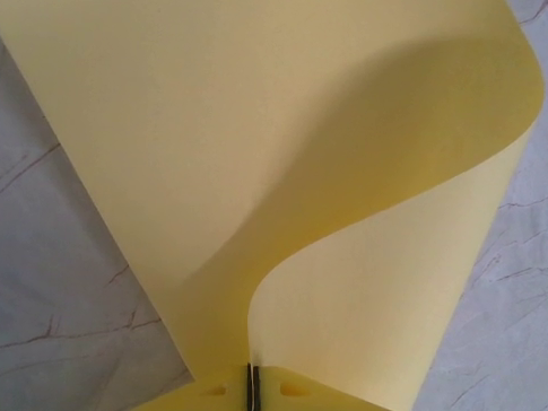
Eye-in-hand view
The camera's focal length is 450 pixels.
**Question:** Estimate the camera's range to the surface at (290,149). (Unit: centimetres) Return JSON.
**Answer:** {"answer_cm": 9.1}

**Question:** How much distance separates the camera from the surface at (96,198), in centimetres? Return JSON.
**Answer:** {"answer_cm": 7.6}

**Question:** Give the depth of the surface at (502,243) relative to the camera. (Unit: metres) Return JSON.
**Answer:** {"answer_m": 0.139}

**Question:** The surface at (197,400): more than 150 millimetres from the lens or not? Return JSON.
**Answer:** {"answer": false}

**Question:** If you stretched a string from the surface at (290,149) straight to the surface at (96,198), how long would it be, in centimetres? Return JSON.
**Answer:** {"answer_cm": 3.9}

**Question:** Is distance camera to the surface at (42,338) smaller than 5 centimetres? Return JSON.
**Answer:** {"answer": false}

